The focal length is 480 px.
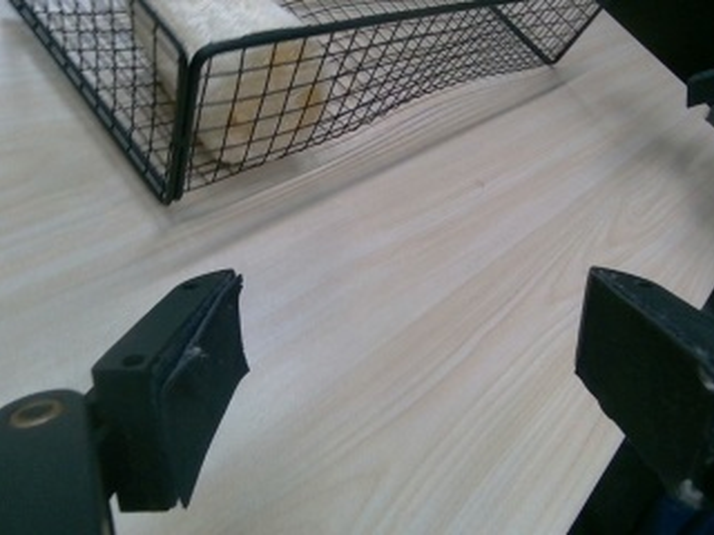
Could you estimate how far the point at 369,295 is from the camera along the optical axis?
221 mm

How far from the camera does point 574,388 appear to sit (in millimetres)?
239

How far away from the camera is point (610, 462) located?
23.1 cm

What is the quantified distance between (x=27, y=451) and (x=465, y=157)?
28.3 cm

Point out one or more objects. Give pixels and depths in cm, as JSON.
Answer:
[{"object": "basket", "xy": [184, 112], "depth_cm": 15.7}, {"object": "roll", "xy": [248, 94], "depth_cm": 19.0}]

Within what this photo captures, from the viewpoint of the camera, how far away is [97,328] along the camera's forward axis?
17.0 cm

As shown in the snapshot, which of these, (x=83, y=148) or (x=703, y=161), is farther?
(x=703, y=161)

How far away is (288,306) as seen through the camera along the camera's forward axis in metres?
0.20

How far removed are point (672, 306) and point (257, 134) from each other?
176mm

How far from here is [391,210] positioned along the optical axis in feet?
0.83

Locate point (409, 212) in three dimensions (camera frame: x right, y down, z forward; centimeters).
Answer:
(2.8, -2.9, 25.8)

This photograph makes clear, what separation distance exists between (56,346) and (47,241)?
0.04 m

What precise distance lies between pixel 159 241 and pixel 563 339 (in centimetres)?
20.3

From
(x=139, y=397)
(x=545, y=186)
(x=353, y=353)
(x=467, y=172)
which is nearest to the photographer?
(x=139, y=397)

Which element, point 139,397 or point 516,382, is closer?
point 139,397

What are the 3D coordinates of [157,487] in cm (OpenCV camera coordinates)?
(-2.8, 3.1, 6.7)

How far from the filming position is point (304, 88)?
0.20 m

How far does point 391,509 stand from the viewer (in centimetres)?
17.6
